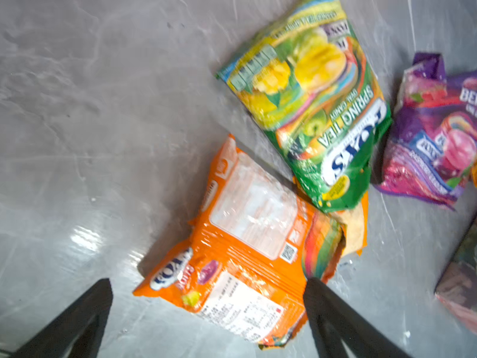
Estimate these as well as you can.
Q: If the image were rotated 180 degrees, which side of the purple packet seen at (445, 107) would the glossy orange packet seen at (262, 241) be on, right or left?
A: right
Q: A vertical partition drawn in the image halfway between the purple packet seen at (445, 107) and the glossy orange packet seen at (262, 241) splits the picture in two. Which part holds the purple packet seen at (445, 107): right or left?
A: right
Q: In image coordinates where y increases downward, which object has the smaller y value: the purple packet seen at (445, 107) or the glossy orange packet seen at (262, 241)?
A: the purple packet
